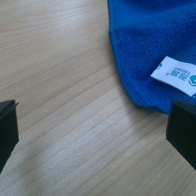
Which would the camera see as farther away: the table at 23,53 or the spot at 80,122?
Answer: The table at 23,53
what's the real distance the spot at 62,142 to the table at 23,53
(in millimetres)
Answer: 93 mm
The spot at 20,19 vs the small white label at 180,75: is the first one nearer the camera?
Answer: No
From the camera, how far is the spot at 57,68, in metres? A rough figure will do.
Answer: 0.15 m
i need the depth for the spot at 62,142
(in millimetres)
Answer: 121 mm
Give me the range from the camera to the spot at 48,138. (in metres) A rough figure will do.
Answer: 0.12 m
